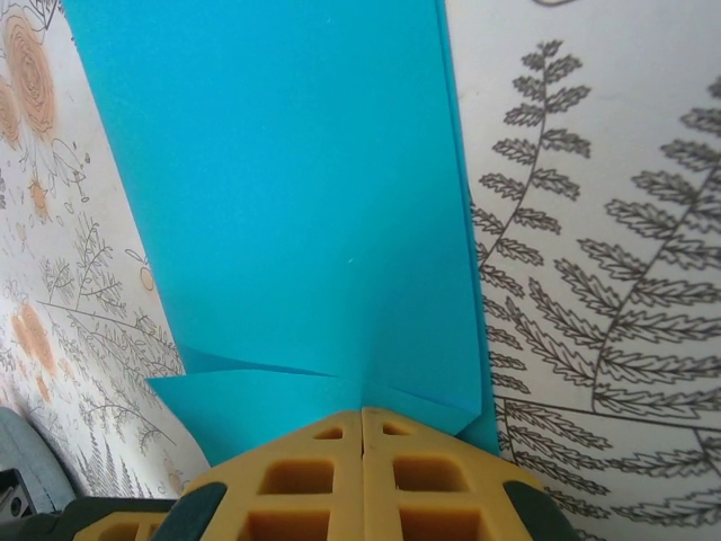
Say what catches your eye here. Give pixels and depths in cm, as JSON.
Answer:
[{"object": "paper", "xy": [293, 192], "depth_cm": 8.7}]

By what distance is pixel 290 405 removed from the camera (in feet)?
0.361

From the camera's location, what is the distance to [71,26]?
0.126m

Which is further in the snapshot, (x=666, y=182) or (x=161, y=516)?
(x=161, y=516)

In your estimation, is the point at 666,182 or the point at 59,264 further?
the point at 59,264

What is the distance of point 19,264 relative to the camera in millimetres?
242

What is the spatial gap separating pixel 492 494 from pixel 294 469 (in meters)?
0.031

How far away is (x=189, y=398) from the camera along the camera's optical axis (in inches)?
5.65

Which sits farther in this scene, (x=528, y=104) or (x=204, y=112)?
(x=204, y=112)

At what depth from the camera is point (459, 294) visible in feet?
0.231

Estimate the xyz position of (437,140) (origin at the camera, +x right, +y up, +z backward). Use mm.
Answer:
(11, 19, -65)

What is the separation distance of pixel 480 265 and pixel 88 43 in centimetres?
12.5

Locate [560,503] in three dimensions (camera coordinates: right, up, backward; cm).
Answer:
(3.1, -3.7, -6.9)

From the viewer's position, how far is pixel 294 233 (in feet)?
0.297

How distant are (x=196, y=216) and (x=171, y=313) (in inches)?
1.62

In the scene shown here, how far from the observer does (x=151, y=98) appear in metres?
0.110

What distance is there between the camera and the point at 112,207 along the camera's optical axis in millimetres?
145
